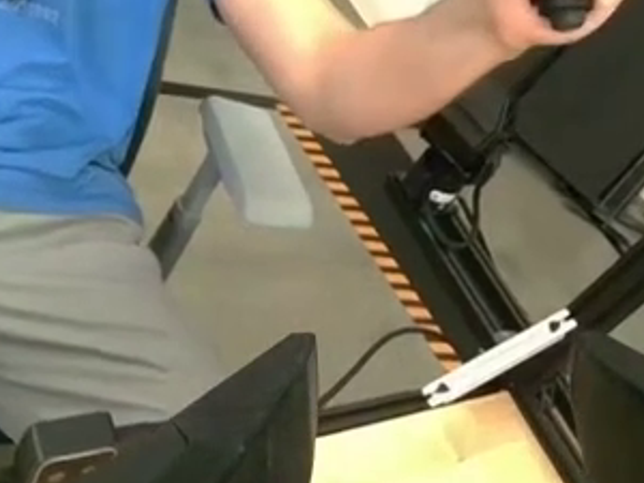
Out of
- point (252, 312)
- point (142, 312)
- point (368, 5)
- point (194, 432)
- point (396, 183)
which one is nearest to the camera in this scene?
point (194, 432)

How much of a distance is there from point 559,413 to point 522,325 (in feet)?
0.335

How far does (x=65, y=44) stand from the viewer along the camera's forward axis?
23.80 inches

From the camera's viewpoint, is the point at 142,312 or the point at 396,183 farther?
the point at 396,183

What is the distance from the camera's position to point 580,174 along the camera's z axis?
10.317 feet

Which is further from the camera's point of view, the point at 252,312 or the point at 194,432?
the point at 252,312

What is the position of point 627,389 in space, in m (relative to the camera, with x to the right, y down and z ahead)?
(0.038, 0.018, 0.082)

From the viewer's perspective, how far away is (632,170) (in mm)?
3088

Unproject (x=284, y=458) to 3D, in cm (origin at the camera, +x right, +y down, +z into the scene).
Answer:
(-0.4, 2.6, 8.3)

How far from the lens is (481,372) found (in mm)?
621

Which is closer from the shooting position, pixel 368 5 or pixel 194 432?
pixel 194 432

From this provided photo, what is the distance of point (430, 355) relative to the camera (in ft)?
2.169

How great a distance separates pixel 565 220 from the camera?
2.939m

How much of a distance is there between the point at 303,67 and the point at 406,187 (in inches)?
10.75

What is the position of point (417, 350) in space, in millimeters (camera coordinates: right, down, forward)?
(92, 104, 658)

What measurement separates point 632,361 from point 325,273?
1796 mm

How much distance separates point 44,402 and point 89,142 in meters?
0.235

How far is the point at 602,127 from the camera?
9.951 feet

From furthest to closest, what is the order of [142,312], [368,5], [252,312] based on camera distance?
[368,5] > [252,312] > [142,312]

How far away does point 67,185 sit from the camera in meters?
0.647

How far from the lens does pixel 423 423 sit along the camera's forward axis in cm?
59.3

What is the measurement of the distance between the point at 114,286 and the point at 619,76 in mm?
2835
